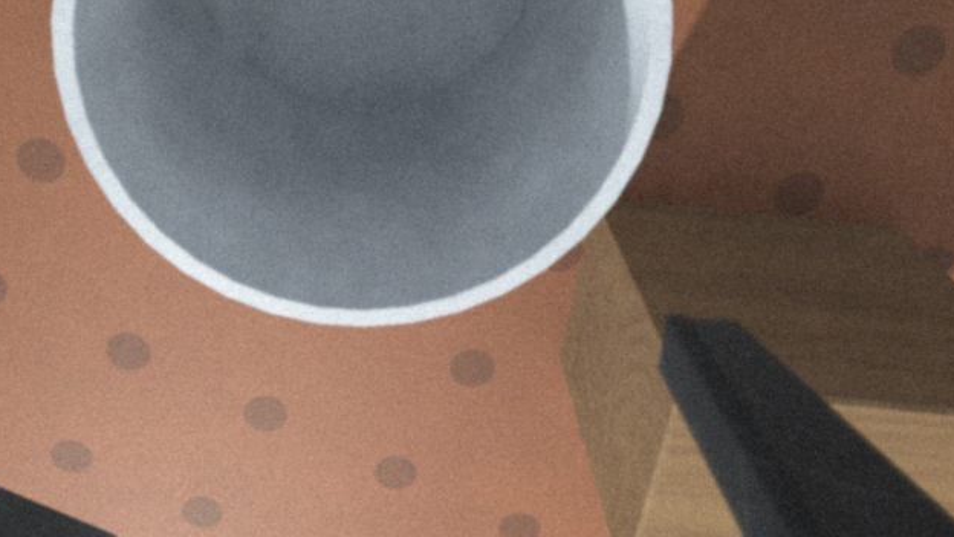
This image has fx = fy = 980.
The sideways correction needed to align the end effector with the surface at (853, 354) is 11 centimetres right.
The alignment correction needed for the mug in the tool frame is 2 centimetres right and 0 centimetres up.
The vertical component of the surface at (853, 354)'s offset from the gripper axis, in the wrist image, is 5 centimetres down.
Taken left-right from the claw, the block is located 11 centimetres right.
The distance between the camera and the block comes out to 21 centimetres.
